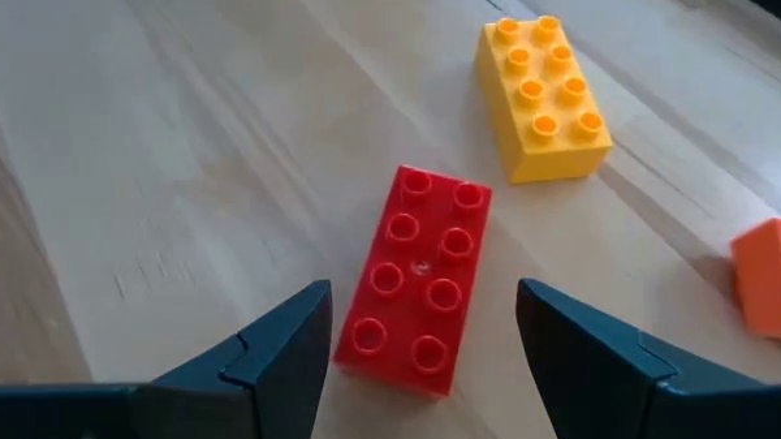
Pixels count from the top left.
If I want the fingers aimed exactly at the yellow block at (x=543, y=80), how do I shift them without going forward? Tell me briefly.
That's 4.6 cm right and 5.1 cm up.
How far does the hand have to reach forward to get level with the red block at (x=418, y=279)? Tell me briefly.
About 1.0 cm along the axis.
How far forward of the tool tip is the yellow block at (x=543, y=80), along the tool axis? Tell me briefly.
6.8 cm in the pointing direction.
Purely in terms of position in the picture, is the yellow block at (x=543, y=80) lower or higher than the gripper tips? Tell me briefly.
In the picture, the yellow block at (x=543, y=80) appears higher than the gripper tips.
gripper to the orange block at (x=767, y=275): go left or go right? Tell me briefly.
From what I can see, right.
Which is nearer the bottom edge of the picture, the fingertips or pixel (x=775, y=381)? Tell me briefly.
Pixel (x=775, y=381) is closer to the bottom edge than the fingertips.
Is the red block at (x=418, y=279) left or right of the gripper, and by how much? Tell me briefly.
Around 0.2 cm left.
